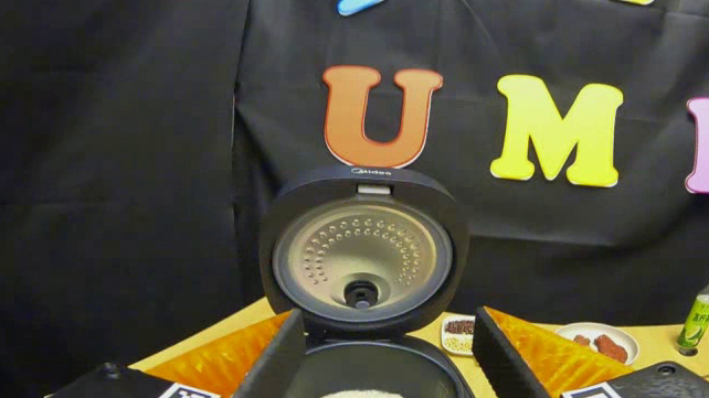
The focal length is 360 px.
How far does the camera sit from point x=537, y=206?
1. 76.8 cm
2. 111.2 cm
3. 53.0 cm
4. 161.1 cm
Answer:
1.
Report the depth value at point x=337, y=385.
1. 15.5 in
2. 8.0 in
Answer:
1.
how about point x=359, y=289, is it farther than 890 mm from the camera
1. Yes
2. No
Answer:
2.
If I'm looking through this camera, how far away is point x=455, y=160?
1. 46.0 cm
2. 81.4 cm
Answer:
2.
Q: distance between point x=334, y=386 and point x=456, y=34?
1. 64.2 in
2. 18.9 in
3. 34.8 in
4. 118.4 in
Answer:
3.
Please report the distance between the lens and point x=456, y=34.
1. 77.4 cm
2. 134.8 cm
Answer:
1.
